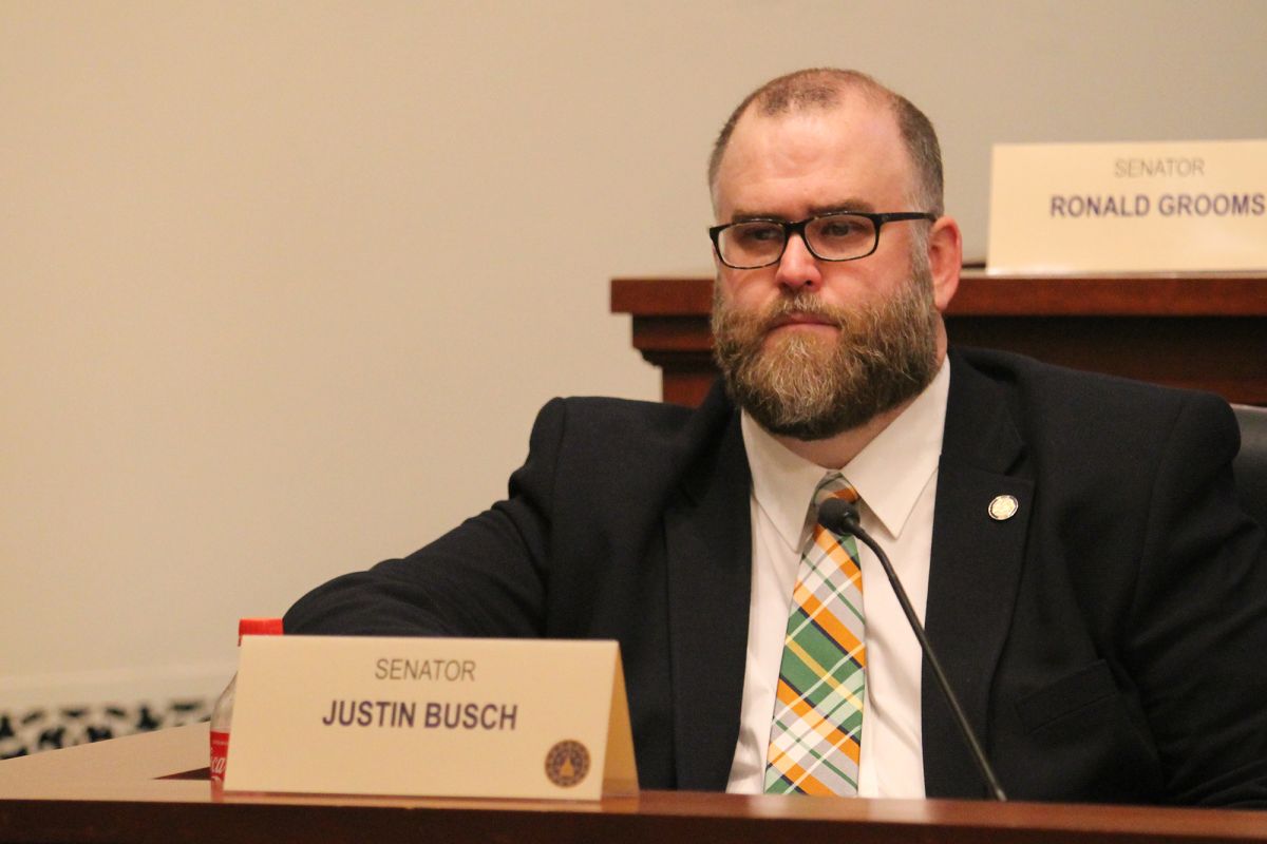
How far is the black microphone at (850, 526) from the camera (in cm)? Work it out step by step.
Edges: (820, 500), (1008, 800)
Actual size across the line of sight ≈ 25.6 cm
Apparent size = √((1008 − 820)² + (800 − 500)²) = 354 px
Focal length ≈ 6570 px
Depth = focal length × actual size / apparent size = 6570 × 25.6 / 354 = 475.1 cm
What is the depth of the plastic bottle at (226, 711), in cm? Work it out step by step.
Edges: (276, 618), (210, 780)
Actual size across the line of sight ≈ 12.7 cm
Apparent size = √((276 − 210)² + (780 − 618)²) = 175 px
Depth = focal length × actual size / apparent size = 6570 × 12.7 / 175 = 476.8 cm
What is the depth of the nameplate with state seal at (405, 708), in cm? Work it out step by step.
Edges: (231, 716), (629, 721)
Actual size across the line of sight ≈ 27.7 cm
Apparent size = √((629 − 231)² + (721 − 716)²) = 398 px
Depth = focal length × actual size / apparent size = 6570 × 27.7 / 398 = 457.3 cm
